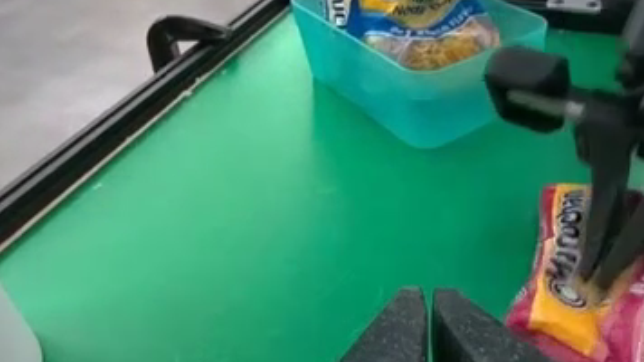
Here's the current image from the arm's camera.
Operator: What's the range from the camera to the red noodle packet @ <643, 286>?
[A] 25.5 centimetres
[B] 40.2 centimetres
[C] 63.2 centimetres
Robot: A
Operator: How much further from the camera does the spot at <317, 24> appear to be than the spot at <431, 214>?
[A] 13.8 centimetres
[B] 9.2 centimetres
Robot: B
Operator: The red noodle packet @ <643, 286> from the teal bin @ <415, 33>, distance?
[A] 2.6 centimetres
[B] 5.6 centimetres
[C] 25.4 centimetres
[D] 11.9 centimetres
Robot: C
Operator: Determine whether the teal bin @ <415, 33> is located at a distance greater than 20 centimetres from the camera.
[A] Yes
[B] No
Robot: A
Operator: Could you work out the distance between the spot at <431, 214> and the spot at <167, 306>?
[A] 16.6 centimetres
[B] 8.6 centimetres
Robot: A
